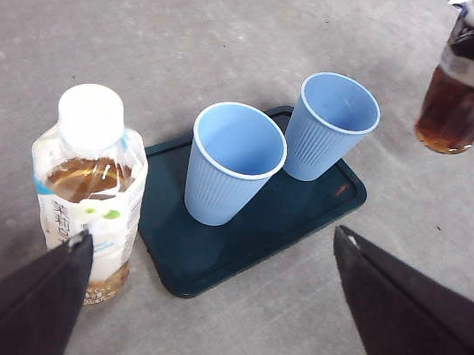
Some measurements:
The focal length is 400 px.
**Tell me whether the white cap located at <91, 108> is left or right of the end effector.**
Left.

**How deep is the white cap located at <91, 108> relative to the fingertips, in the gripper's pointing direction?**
8.5 centimetres.

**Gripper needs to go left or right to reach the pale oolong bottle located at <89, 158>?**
Left.

